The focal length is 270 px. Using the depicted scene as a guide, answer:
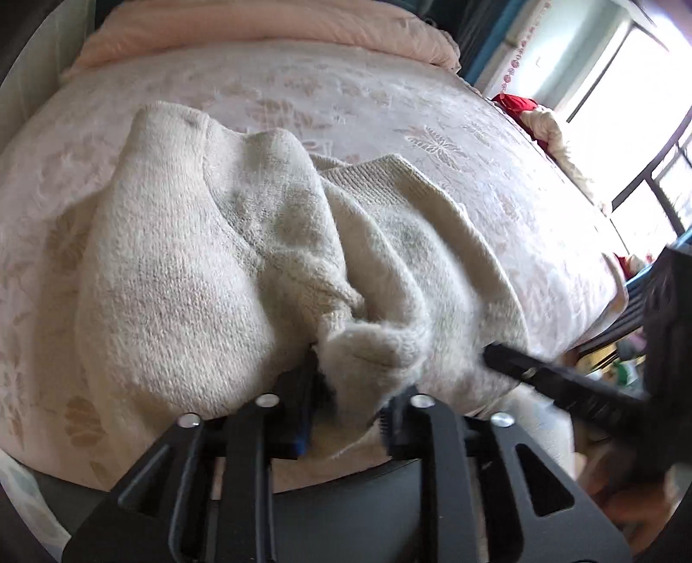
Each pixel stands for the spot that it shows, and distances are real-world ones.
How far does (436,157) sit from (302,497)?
45.5 centimetres

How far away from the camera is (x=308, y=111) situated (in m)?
0.330

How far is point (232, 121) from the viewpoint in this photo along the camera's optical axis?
0.268m

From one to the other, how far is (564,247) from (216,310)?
1.861 feet

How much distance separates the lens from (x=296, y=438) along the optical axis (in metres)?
0.060

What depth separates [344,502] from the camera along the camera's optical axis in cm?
13.9

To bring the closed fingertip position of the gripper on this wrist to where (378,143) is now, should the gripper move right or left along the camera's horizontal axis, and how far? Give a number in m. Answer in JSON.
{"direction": "right", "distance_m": 0.046}

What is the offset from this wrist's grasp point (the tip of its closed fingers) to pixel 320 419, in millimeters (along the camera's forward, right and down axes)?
(-41, -9, 16)

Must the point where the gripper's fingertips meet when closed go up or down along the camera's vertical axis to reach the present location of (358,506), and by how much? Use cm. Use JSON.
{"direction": "down", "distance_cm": 12.4}

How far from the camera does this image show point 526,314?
9.75 inches

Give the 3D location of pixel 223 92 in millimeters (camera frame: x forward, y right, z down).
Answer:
(312, -195, -309)

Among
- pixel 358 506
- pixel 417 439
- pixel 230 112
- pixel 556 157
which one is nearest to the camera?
pixel 417 439

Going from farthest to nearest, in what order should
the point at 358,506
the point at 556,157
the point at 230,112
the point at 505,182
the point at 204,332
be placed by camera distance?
the point at 556,157 > the point at 505,182 > the point at 230,112 > the point at 358,506 > the point at 204,332

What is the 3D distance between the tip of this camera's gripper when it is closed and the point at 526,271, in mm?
292

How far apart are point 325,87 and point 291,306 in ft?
1.581

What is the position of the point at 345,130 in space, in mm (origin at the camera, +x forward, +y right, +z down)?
(325, 1, -212)

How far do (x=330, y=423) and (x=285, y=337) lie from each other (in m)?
0.039

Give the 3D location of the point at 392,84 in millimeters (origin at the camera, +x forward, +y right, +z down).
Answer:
(537, 124, -514)

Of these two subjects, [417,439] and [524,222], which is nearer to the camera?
[417,439]

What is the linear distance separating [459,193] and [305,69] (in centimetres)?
44.4

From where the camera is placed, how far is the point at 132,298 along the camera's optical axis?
0.258 feet

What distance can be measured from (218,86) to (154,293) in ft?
1.436

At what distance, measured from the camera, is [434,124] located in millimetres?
460

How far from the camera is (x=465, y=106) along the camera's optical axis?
2.130ft

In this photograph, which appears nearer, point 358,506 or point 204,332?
point 204,332

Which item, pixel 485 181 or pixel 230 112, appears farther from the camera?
pixel 485 181

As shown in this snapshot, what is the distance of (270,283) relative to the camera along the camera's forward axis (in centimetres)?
11.3
